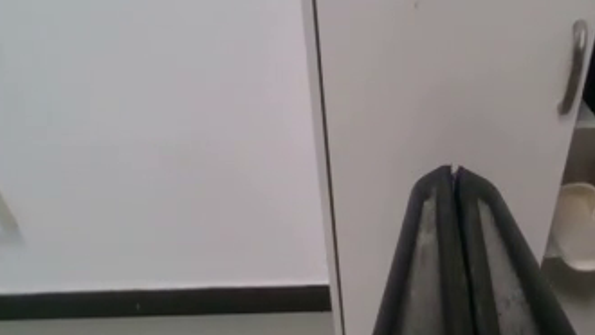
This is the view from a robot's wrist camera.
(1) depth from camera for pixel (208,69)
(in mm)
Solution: 905 mm, roughly.
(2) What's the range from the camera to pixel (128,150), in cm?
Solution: The camera is 100.9 cm from pixel (128,150).
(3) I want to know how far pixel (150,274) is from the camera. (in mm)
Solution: 1179 mm from the camera.
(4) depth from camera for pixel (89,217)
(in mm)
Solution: Approximately 1100 mm.
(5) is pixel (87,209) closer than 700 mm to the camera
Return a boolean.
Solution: false
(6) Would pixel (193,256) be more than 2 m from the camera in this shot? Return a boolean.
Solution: false
